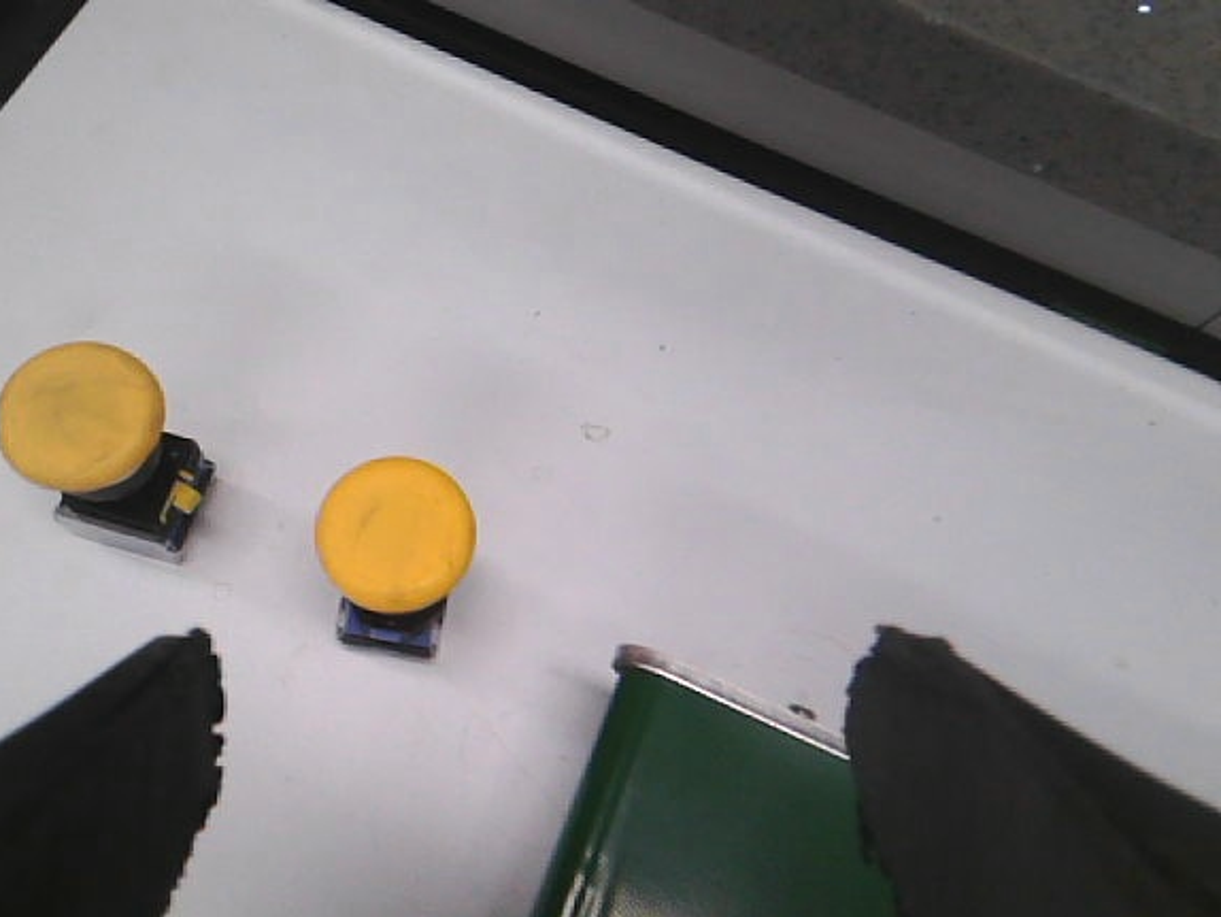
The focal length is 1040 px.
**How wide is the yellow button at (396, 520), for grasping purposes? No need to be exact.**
4 centimetres.

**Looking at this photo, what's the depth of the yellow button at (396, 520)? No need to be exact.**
25 centimetres.

